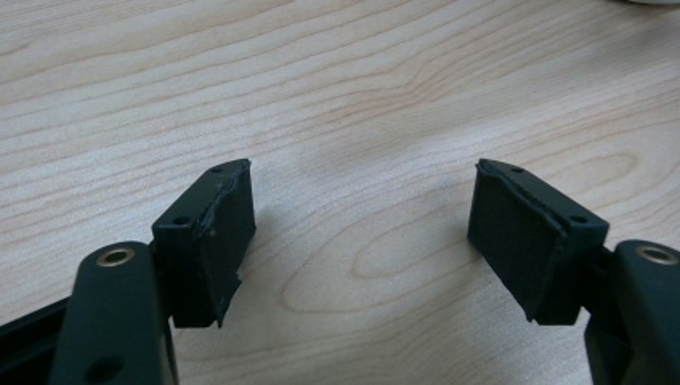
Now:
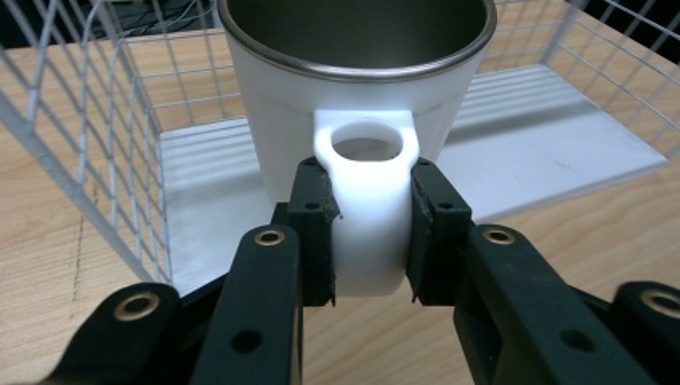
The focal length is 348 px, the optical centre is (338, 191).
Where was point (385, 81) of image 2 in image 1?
out of view
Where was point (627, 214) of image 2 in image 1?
out of view
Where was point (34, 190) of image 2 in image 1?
out of view
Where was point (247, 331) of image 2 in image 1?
on the gripper
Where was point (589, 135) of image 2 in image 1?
out of view
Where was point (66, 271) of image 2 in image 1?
out of view
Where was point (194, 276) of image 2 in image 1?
out of view
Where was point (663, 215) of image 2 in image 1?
out of view
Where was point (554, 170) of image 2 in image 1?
out of view
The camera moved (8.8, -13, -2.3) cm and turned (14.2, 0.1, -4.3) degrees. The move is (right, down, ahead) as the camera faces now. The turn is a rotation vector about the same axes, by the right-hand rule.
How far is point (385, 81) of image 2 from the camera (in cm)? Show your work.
Same point in image 1: out of view, so can't triangulate
Depth: about 8.3 cm
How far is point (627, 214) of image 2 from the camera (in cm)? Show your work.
Same point in image 1: out of view, so can't triangulate
Depth: about 27.3 cm
